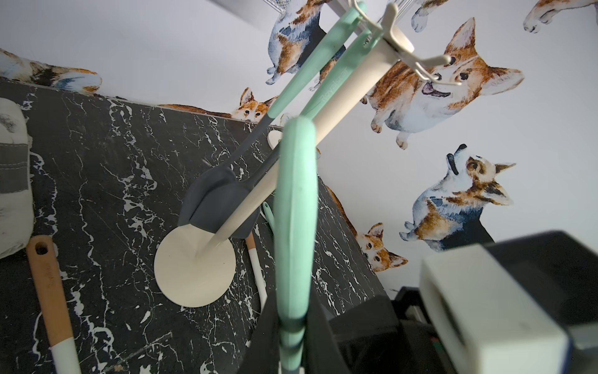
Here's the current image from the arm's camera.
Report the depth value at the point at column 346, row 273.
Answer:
Approximately 60.9 cm.
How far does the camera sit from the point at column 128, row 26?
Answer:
Approximately 37.3 cm.
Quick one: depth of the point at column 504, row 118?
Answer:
Approximately 51.9 cm.
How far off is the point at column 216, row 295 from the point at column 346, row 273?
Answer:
Approximately 38.5 cm.
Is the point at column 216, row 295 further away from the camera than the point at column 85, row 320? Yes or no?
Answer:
Yes.
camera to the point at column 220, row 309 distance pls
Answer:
Approximately 35.6 cm.
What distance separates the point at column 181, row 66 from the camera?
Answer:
Approximately 47.4 cm.
